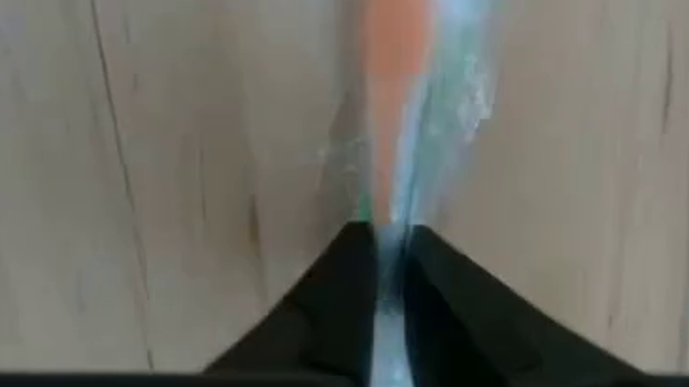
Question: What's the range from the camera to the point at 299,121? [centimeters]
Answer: 10.4 cm, roughly.

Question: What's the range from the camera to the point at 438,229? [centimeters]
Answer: 11.5 cm, roughly.

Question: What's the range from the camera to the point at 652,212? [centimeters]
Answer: 12.8 cm, roughly.

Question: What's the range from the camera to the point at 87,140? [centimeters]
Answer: 9.7 cm, roughly.

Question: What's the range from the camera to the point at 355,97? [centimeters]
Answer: 10.2 cm, roughly.

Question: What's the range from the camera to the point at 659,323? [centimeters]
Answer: 13.7 cm, roughly.

